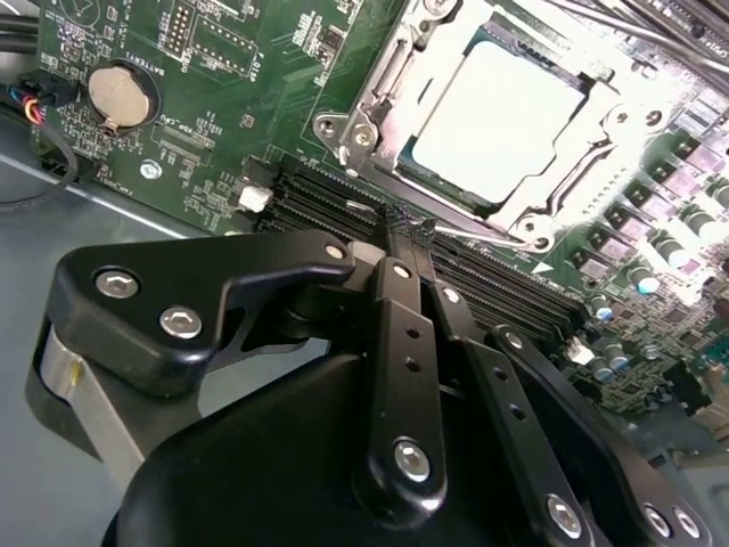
Need the farther of the cpu cover at [382, 86] and the surface at [124, 335] from the camera.
Answer: the cpu cover at [382, 86]
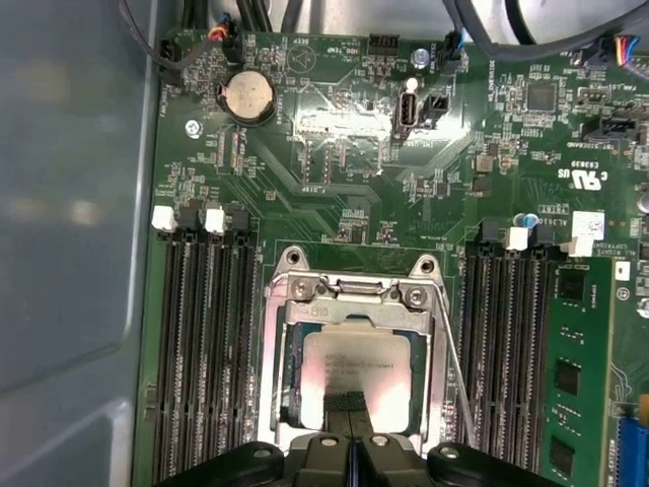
Need the farther of the surface at [305, 134] and the grey case wall at [71, 255] from the camera.
Answer: the surface at [305, 134]
